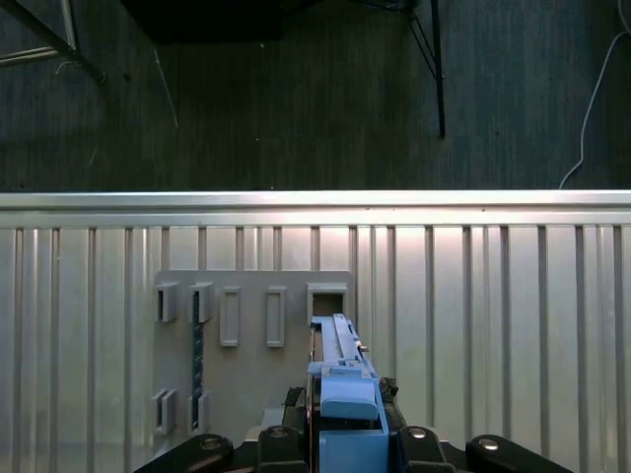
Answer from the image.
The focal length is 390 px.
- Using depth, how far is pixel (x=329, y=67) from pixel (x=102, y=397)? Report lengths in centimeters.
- 111.6 centimeters.
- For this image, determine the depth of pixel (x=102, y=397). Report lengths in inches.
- 16.0 inches.
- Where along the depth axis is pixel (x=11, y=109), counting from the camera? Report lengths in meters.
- 1.231 meters.
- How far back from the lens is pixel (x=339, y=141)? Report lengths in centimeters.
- 121.3 centimeters.
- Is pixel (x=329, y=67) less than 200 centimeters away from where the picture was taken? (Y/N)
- Y.
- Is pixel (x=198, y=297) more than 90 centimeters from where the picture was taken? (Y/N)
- N.
